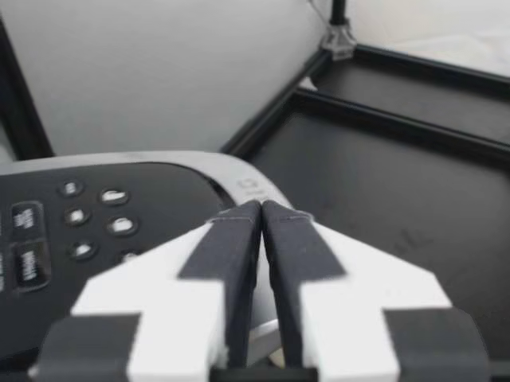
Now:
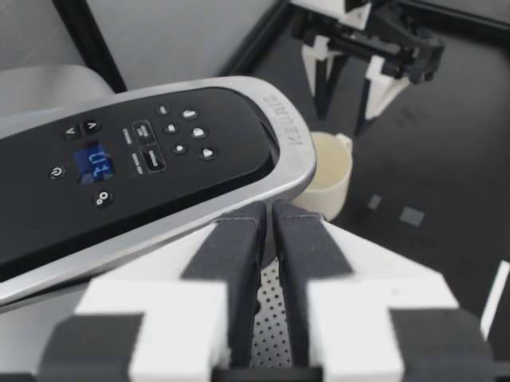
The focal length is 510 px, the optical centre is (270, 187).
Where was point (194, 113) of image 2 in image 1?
[122, 195]
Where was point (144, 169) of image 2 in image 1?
[9, 283]
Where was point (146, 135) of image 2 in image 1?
[29, 226]
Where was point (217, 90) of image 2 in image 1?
[162, 165]
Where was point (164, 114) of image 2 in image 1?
[71, 194]
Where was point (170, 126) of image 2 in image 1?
[76, 214]
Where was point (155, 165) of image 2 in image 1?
[31, 277]
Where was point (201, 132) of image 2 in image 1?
[127, 225]
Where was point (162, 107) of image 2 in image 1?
[70, 183]
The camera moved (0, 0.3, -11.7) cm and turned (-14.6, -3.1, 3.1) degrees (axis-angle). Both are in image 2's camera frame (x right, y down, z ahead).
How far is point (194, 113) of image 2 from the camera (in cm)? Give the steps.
Same point in image 1: (122, 195)
Lens distortion: small
With the camera's turn undone = (122, 195) rotated by (14.6, 3.1, -3.1) degrees = (145, 71)
Parallax in x = 145 - 194 = -49 px
Pixels from centre = 145 - 270 = -125 px
Depth = (focal length * move right - pixels from centre * move ahead) / parallax = (510 * 0 - (-125) * (-11.7)) / (-49) = (0 - 1462.5) / (-49) = -1462.5 / (-49) = 29.8 cm
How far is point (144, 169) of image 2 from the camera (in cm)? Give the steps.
Same point in image 1: (9, 283)
Lens distortion: small
With the camera's turn undone = (9, 283) rotated by (14.6, 3.1, -3.1) degrees = (49, 164)
Parallax in x = 49 - 144 = -95 px
Pixels from centre = 49 - 270 = -221 px
Depth = (focal length * move right - pixels from centre * move ahead) / parallax = (510 * 0 - (-221) * (-11.7)) / (-95) = (0 - 2585.7) / (-95) = -2585.7 / (-95) = 27.2 cm
